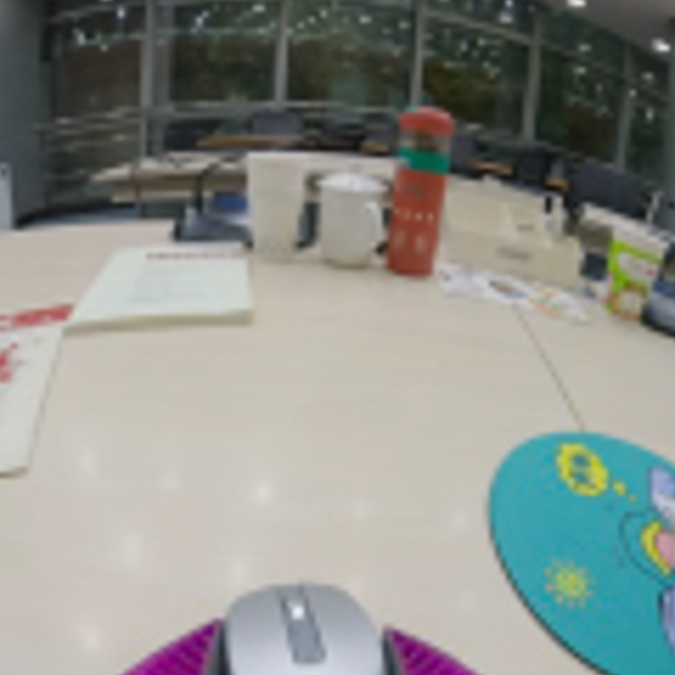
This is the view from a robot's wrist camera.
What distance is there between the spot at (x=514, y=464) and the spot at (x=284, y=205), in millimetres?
439

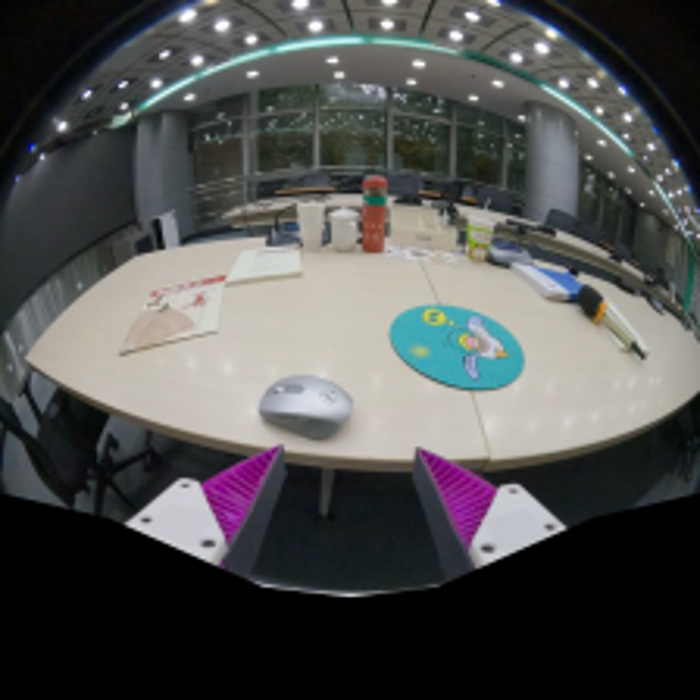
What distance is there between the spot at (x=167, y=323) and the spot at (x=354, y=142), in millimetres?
5406

